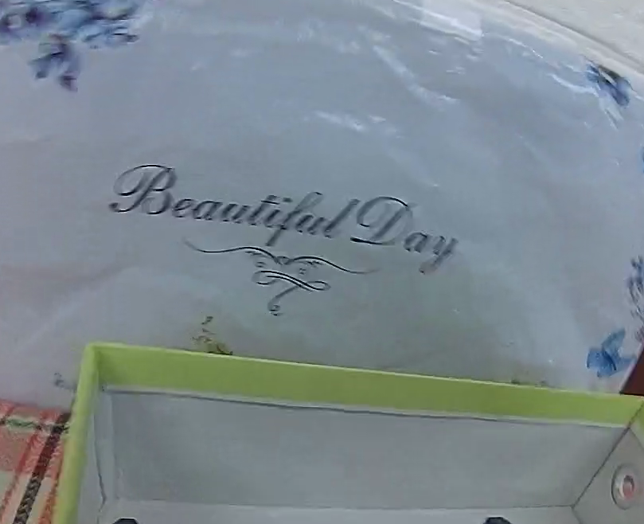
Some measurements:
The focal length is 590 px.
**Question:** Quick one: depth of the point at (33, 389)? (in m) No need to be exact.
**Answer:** The camera is 0.30 m from the point at (33, 389).

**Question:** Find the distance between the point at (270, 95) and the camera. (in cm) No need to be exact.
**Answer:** It's about 26 cm away.

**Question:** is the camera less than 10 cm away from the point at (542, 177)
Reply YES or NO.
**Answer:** NO

